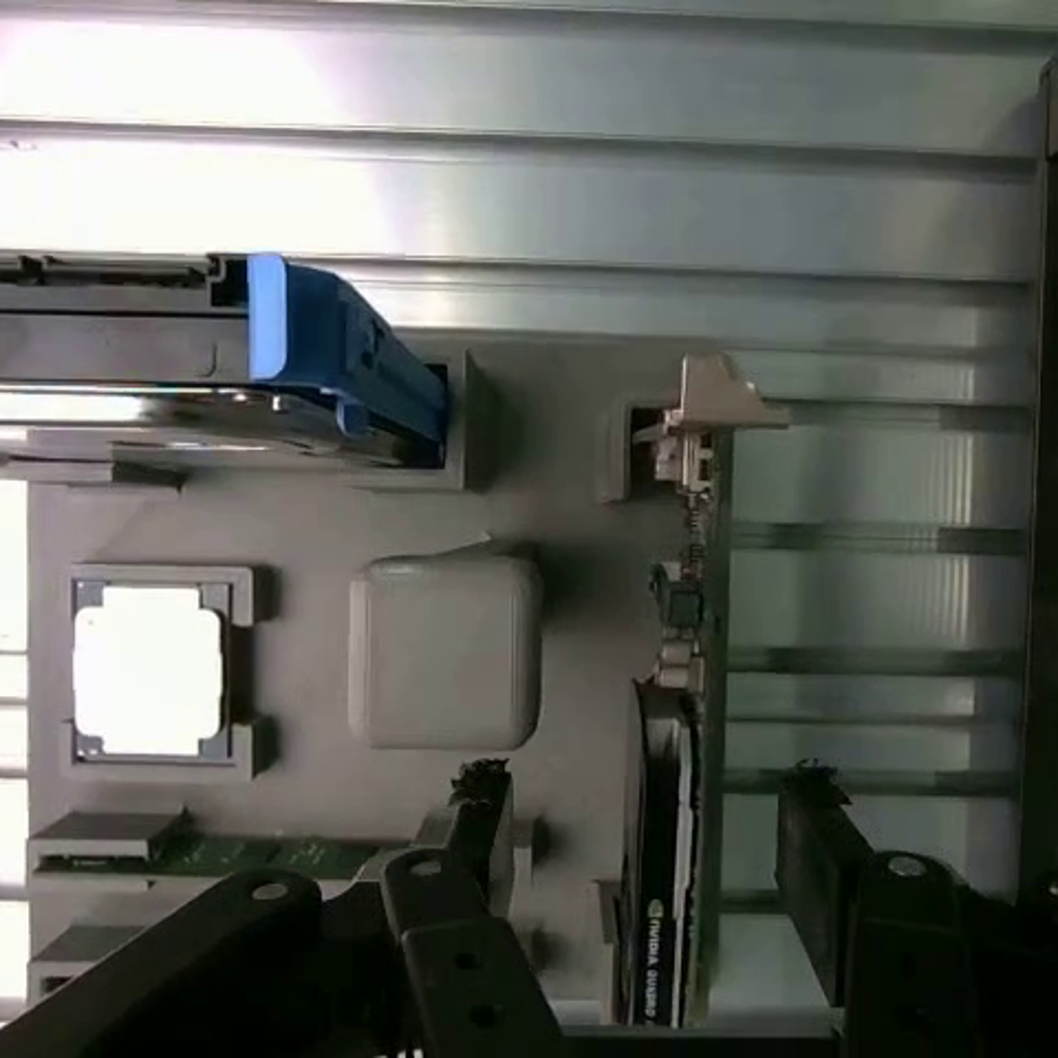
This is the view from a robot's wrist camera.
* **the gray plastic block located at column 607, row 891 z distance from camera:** 268 millimetres
